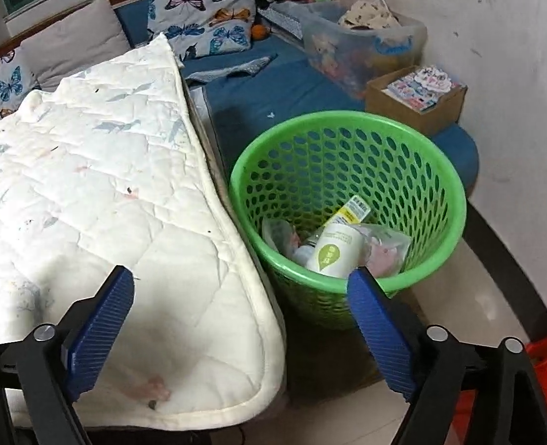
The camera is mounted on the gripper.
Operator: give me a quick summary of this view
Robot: A gripper's two dark-padded fingers are in front of a bed with a pale patterned cover, next to a green basket with a few items in it and some boxes behind.
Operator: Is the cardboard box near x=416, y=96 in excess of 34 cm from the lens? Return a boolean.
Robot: True
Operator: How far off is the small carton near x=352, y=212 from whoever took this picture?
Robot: 44.0 cm
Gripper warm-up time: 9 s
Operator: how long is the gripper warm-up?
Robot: 9 s
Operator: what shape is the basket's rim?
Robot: The rim is round.
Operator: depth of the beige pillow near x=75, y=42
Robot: 113.5 cm
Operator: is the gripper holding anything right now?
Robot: No, the fingers are open with nothing held between them.
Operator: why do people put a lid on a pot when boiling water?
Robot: It traps heat so the water boils faster.
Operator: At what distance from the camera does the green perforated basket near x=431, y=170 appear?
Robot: 35.2 cm
